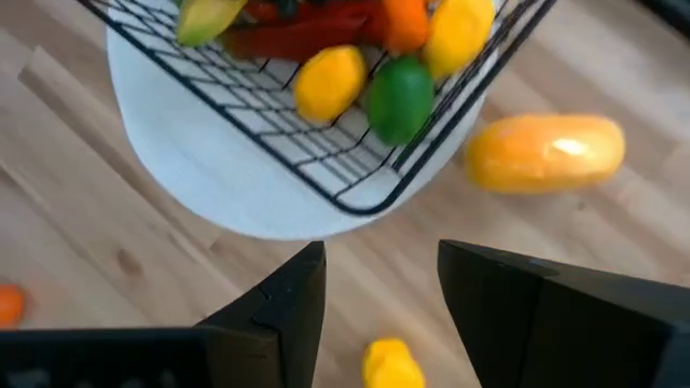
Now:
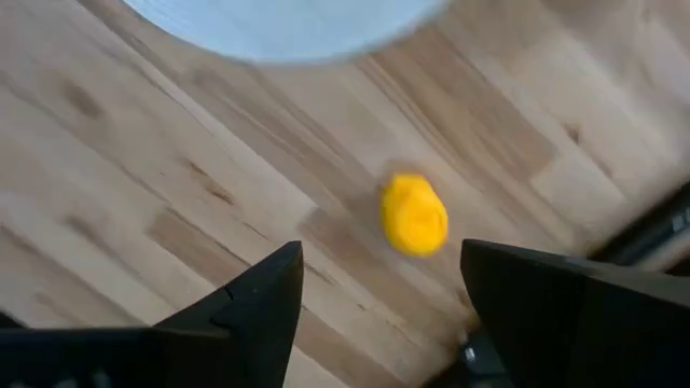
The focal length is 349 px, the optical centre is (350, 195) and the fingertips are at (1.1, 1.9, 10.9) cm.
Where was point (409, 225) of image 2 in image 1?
[384, 383]
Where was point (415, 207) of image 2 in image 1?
[389, 373]
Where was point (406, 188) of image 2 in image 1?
[382, 355]
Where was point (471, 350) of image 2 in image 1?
out of view
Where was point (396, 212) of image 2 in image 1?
[373, 375]
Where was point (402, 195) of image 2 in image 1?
[378, 362]
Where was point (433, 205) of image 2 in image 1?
[407, 371]
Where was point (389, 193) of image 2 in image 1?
[368, 357]
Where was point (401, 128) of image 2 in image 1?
[383, 296]
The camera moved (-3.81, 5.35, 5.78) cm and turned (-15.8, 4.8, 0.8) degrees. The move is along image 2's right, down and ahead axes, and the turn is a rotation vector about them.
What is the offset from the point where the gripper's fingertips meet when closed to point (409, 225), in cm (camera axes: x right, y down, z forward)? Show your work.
Same point in image 1: (384, 383)
Lens distortion: small
Corrected for the turn = (384, 383) rotated by (15.8, -4.8, -0.8) degrees = (354, 272)
Parallax in x = 354 − 409 = -55 px
Pixels from centre = 354 − 350 = 4 px
Depth = (focal length × move right − pixels from centre × move ahead) / parallax = (349 × (-3.81) − 4 × 5.78) / (-55) = (-1329.69 − 23.12) / (-55) = -1352.81 / (-55) = 24.6 cm
Right of the camera = (x − centre x) × depth / focal length = (409 − 350) × 24.6 / 349 = 4.2 cm
Down from the camera = (y − centre y) × depth / focal length = (225 − 195) × 24.6 / 349 = 2.1 cm
From the fingertips = (right, down, depth) − fingertips = (4.2, 2.1, 24.6) − (1.1, 1.9, 10.9) = (3.1, 0.2, 13.7) cm
Would closing now pinch that exact spot? no
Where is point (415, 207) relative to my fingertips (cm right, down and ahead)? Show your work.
Same point in image 1: (389, 373)
Lens distortion: small
Corrected for the turn = (389, 373) rotated by (15.8, -4.8, -0.8) degrees = (359, 263)
Parallax in x = 359 − 415 = -56 px
Pixels from centre = 359 − 350 = 9 px
Depth = (focal length × move right − pixels from centre × move ahead) / parallax = (349 × (-3.81) − 9 × 5.78) / (-56) = (-1329.69 − 52.02) / (-56) = -1381.71 / (-56) = 24.7 cm
Right of the camera = (x − centre x) × depth / focal length = (415 − 350) × 24.7 / 349 = 4.6 cm
Down from the camera = (y − centre y) × depth / focal length = (207 − 195) × 24.7 / 349 = 0.8 cm
From the fingertips = (right, down, depth) − fingertips = (4.6, 0.8, 24.7) − (1.1, 1.9, 10.9) = (3.5, -1.1, 13.8) cm
Would closing now pinch that exact spot? no
